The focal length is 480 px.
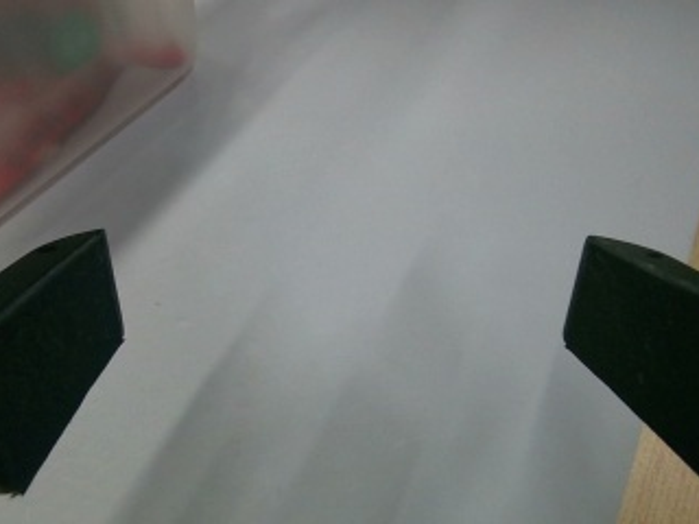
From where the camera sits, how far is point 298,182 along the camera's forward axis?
0.167 metres

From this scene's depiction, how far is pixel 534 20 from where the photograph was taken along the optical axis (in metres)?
0.224

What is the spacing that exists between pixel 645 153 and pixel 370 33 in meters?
0.121

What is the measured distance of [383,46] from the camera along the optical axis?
0.683 ft

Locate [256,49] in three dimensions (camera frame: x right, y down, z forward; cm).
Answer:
(-4.0, -9.2, 20.2)

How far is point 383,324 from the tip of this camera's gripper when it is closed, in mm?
36

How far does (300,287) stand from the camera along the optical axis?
14.7 cm

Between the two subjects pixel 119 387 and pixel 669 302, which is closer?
pixel 669 302

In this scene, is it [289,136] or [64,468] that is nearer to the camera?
[64,468]

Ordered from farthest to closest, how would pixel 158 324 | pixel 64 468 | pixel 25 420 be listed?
pixel 158 324, pixel 64 468, pixel 25 420

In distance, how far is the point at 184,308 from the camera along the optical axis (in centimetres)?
14.0

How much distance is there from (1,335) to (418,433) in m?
0.101

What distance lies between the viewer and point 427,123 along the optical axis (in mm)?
186

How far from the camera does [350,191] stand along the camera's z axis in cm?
16.7

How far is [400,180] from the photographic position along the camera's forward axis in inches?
6.74

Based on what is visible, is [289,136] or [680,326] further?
[289,136]

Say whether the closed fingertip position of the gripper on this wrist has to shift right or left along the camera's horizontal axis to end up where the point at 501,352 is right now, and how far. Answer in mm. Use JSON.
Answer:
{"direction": "right", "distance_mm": 43}

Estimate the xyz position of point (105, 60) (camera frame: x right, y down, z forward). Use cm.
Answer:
(-8.0, -6.6, 14.8)

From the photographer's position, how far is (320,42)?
0.678ft

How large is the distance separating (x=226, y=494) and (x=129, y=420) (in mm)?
33

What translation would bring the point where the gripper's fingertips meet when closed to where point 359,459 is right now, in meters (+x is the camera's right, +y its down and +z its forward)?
(0.002, 0.049, 0.011)

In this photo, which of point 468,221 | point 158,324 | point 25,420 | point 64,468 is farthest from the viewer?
point 468,221

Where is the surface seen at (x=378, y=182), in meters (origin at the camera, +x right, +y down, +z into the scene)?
(0.010, -0.028, 0.170)

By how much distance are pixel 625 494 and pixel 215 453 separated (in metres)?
0.105

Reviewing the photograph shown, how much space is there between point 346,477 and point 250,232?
8.0 centimetres

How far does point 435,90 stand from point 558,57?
0.198 feet

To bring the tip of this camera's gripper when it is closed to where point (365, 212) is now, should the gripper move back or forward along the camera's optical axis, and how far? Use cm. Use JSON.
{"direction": "forward", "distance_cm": 5.1}
